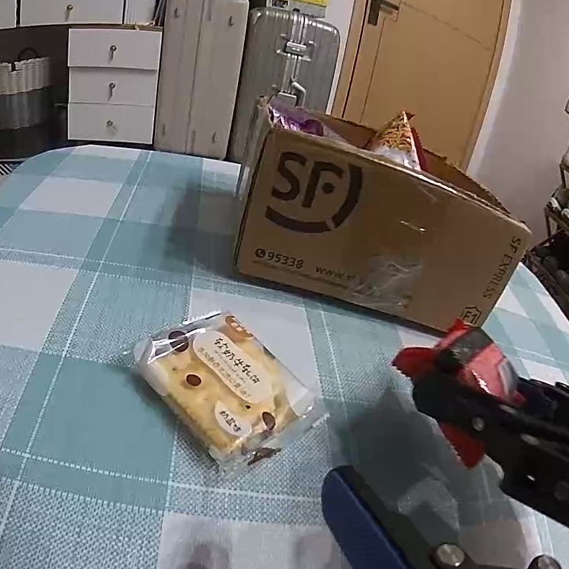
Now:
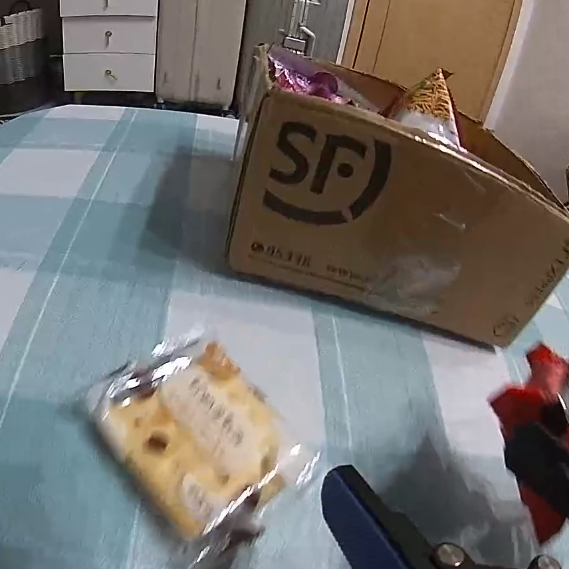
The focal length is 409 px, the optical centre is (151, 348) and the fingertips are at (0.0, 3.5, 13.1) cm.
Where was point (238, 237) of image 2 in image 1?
[245, 245]
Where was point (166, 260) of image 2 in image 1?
[185, 265]
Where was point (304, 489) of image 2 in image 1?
[309, 428]
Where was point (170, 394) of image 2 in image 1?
[199, 348]
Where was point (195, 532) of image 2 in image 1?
[227, 443]
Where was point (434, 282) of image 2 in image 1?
[403, 279]
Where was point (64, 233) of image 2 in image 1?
[99, 243]
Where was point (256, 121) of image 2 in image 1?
[261, 152]
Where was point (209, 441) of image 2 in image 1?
[233, 382]
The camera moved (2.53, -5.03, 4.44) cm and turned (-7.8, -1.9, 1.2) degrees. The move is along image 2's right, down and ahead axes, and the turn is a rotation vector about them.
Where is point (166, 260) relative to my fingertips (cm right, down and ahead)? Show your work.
Match in image 1: (185, 265)
Lens distortion: small
Without the rotation = (185, 265) rotated by (7.8, 1.9, -1.2) degrees = (198, 204)
Parallax in y = 204 − 260 = -56 px
Pixels from centre = 204 − 348 = -144 px
Depth = (focal length × move down − pixels from centre × move ahead) ÷ parallax = (409 × (-5.03) − (-144) × 4.44) ÷ (-56) = (-2057.27 − (-639.36)) ÷ (-56) = -1417.91 ÷ (-56) = 25.3 cm
Right of the camera = (x − centre x) × depth ÷ focal length = (166 − 151) × 25.3 ÷ 409 = 0.9 cm
Down from the camera = (y − centre y) × depth ÷ focal length = (260 − 348) × 25.3 ÷ 409 = -5.4 cm
Offset = (right, down, depth) − fingertips = (0.9, -5.4, 25.3) − (0.0, 3.5, 13.1) = (0.9, -8.9, 12.2) cm
Is that point where the fingertips would close? no
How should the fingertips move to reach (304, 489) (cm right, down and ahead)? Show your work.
Match in image 1: (309, 428)
Lens distortion: large, but it mostly cancels out here
Without the rotation = (309, 428) rotated by (7.8, 1.9, -1.2) degrees = (323, 369)
Parallax in y = 369 − 489 = -120 px
Pixels from centre = 369 − 348 = 21 px
Depth = (focal length × move down − pixels from centre × move ahead) ÷ parallax = (409 × (-5.03) − 21 × 4.44) ÷ (-120) = (-2057.27 − 93.24) ÷ (-120) = -2150.51 ÷ (-120) = 17.9 cm
Right of the camera ≈ 7.3 cm
Down from the camera ≈ 6.8 cm
Offset = (right, down, depth) − fingertips = (7.3, 6.8, 17.9) − (0.0, 3.5, 13.1) = (7.3, 3.3, 4.8) cm
Is that point where the fingertips would close? no
